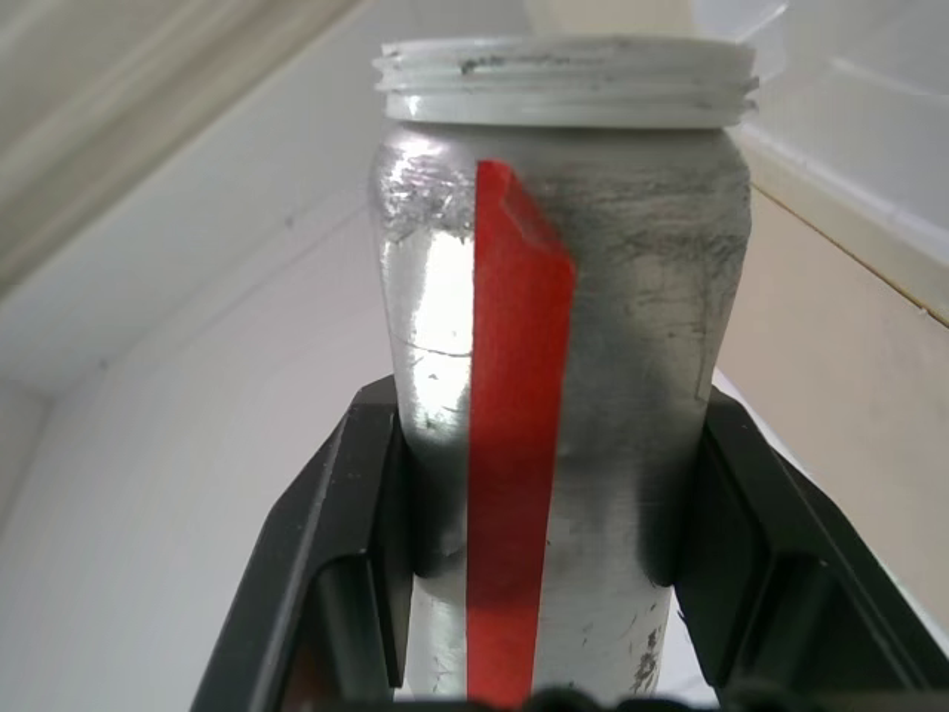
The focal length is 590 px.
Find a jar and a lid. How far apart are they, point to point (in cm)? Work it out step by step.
Jar: at (601, 126), depth ≈ 5.7 cm
Lid: at (598, 82), depth ≈ 5.5 cm
Difference across the image ≈ 0.4 cm
Depth difference = 5.7 - 5.5 = 0.2 cm
Distance = √(difference across the image² + depth difference²) = √(0.4² + 0.2²) = 0.4 cm
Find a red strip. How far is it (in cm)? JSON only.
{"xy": [525, 275], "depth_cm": 5.8}
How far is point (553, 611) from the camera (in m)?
0.08
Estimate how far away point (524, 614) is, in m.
0.08
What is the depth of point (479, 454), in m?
0.07
